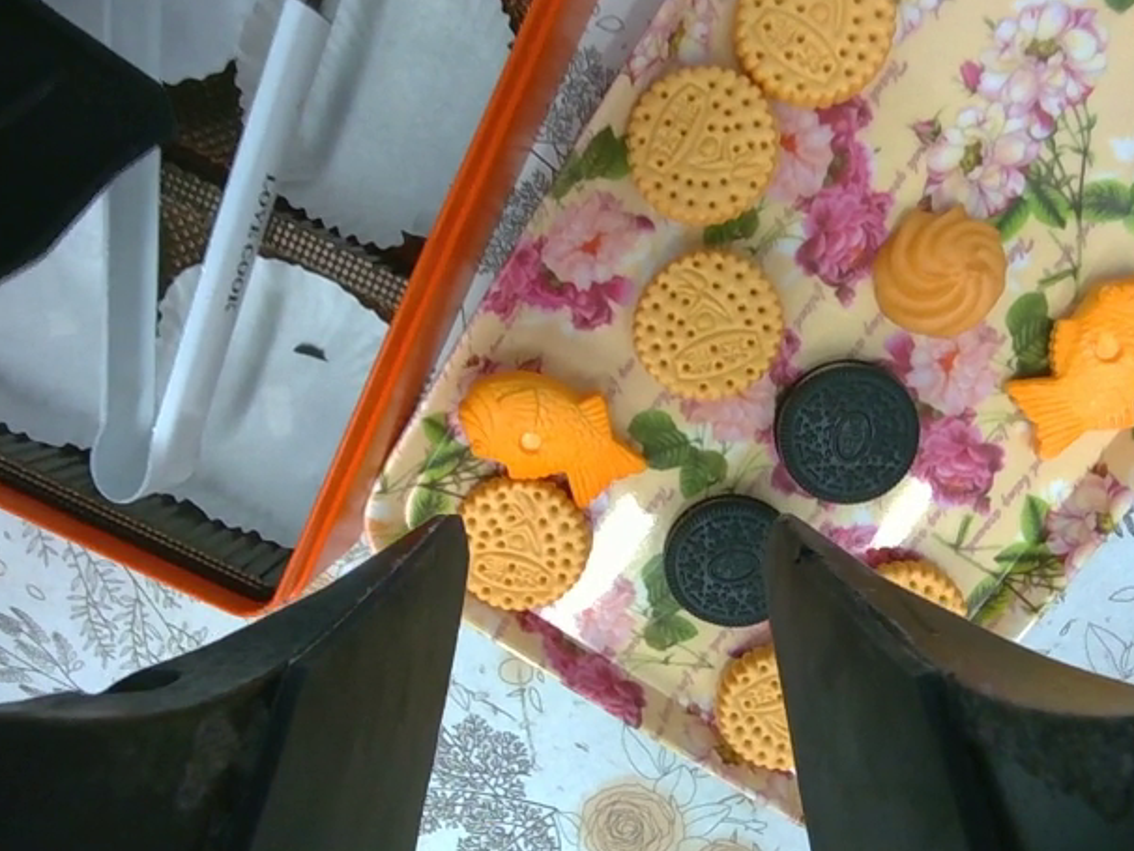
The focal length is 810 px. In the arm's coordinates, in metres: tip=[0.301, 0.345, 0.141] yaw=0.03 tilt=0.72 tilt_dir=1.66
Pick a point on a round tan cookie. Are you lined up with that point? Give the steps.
Round tan cookie: at (704, 133)
Spot straight below the gripper: (634, 427)
Offset right in the image: about 0.023 m
Offset up in the image: about 0.093 m
Image right, in the arm's axes = (cos(yaw), sin(yaw)) = (cos(0.03), sin(0.03)) = (1.000, 0.030)
Image up, in the arm's axes = (-sin(yaw), cos(yaw)) = (-0.030, 1.000)
Move = offset right * image right + offset up * image up = 0.023 * (1.000, 0.030) + 0.093 * (-0.030, 1.000) = (0.020, 0.094) m
New position = tip + move = (0.301, 0.345) + (0.020, 0.094) = (0.321, 0.439) m
Distance to move = sqrt(0.020^2 + 0.094^2) = 0.096 m
Lined up (within 0.02 m)? 0.096 >= 0.02, so no
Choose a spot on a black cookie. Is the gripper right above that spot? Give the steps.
Black cookie: at (848, 429)
Spot straight below the gripper: (634, 427)
Offset right in the image: about 0.070 m
Offset up in the image: about 0.002 m
Image right, in the arm's axes = (cos(yaw), sin(yaw)) = (cos(0.03), sin(0.03)) = (1.000, 0.030)
Image up, in the arm's axes = (-sin(yaw), cos(yaw)) = (-0.030, 1.000)
Move = offset right * image right + offset up * image up = 0.070 * (1.000, 0.030) + 0.002 * (-0.030, 1.000) = (0.070, 0.004) m
New position = tip + move = (0.301, 0.345) + (0.070, 0.004) = (0.371, 0.349) m
Distance to move = sqrt(0.070^2 + 0.004^2) = 0.070 m
Lined up (within 0.02 m)? 0.070 >= 0.02, so no
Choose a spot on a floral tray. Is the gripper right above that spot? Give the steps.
Floral tray: at (1046, 70)
Spot straight below the gripper: (634, 427)
Offset right in the image: about 0.130 m
Offset up in the image: about 0.114 m
Image right, in the arm's axes = (cos(yaw), sin(yaw)) = (cos(0.03), sin(0.03)) = (1.000, 0.030)
Image up, in the arm's axes = (-sin(yaw), cos(yaw)) = (-0.030, 1.000)
Move = offset right * image right + offset up * image up = 0.130 * (1.000, 0.030) + 0.114 * (-0.030, 1.000) = (0.127, 0.118) m
New position = tip + move = (0.301, 0.345) + (0.127, 0.118) = (0.428, 0.463) m
Distance to move = sqrt(0.127^2 + 0.118^2) = 0.173 m
Lined up (within 0.02 m)? 0.173 >= 0.02, so no
